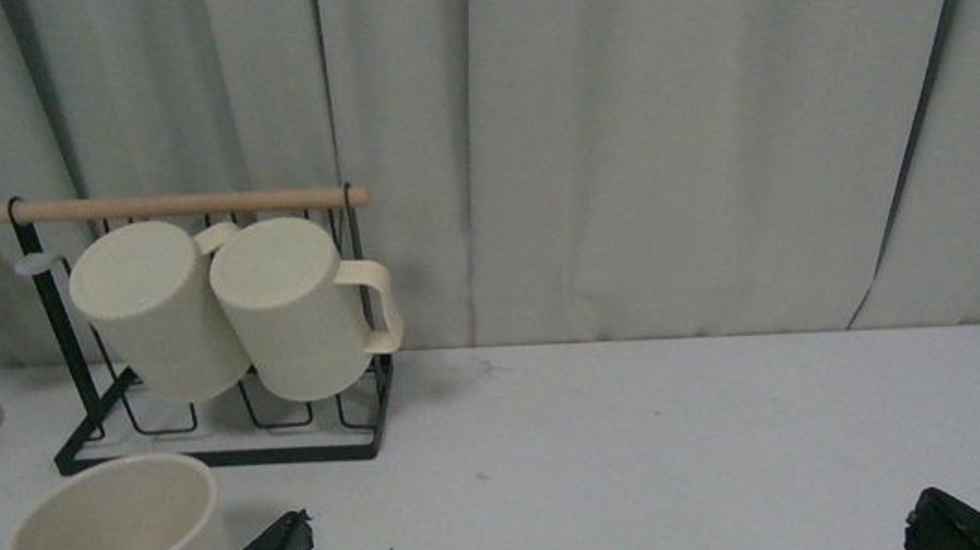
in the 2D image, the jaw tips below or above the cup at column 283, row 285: Below.
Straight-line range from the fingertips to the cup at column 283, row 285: 35.7 centimetres.
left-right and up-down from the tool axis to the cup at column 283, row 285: 14.5 centimetres to the left and 10.9 centimetres down.
